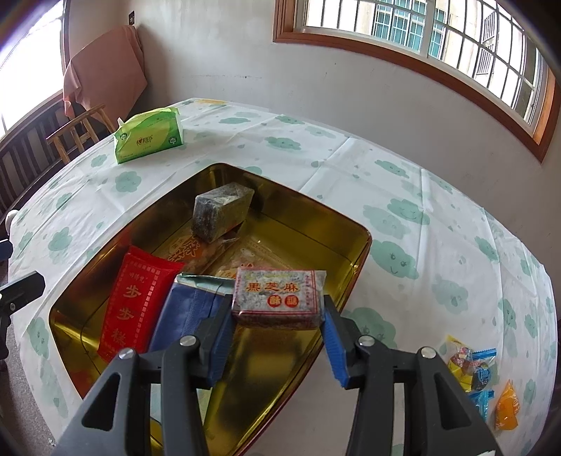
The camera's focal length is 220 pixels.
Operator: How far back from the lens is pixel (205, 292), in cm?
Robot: 13.7
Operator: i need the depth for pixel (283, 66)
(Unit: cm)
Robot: 88.3
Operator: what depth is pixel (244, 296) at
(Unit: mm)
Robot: 109
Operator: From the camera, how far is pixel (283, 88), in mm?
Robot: 980
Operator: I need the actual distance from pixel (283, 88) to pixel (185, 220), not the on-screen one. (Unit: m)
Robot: 1.142
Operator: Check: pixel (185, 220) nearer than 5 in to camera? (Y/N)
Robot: N
